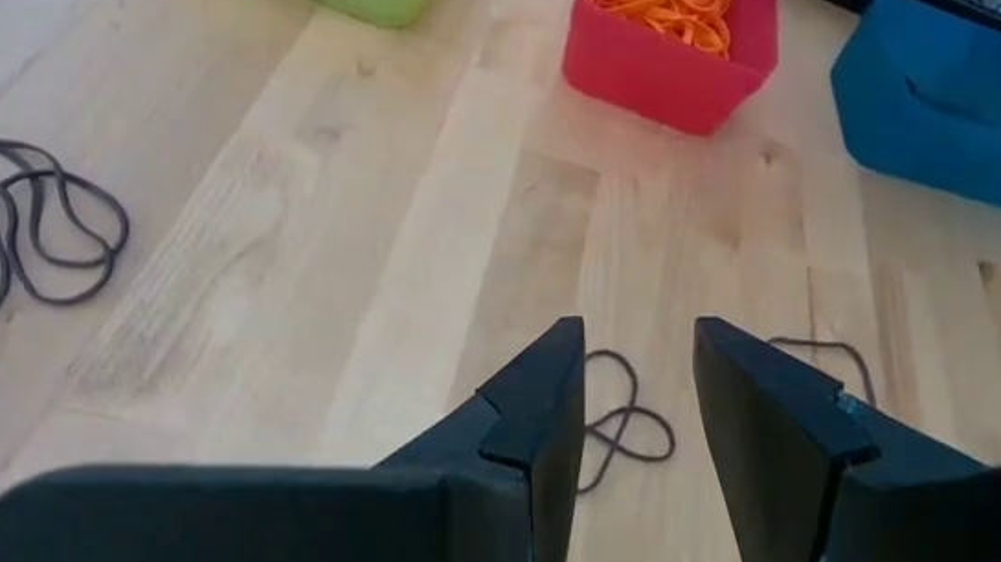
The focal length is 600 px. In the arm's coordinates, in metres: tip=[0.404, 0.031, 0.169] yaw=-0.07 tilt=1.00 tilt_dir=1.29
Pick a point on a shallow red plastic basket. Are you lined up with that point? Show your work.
Shallow red plastic basket: at (629, 67)
Spot straight below the gripper: (487, 526)
Error right in the image ≈ 0.055 m
Error up in the image ≈ 0.251 m
Image right, in the arm's axes = (cos(yaw), sin(yaw)) = (cos(-0.07), sin(-0.07)) = (0.998, -0.070)
Image up, in the arm's axes = (-sin(yaw), cos(yaw)) = (0.070, 0.998)
Move = error right × image right + error up × image up = 0.055 × (0.998, -0.070) + 0.251 × (0.070, 0.998) = (0.072, 0.247) m
Goal = tip + move = (0.404, 0.031) + (0.072, 0.247) = (0.476, 0.278) m
Distance to move = √(0.072² + 0.247²) = 0.257 m
Lined up (within 0.02 m)? 0.257 ≥ 0.02, so no
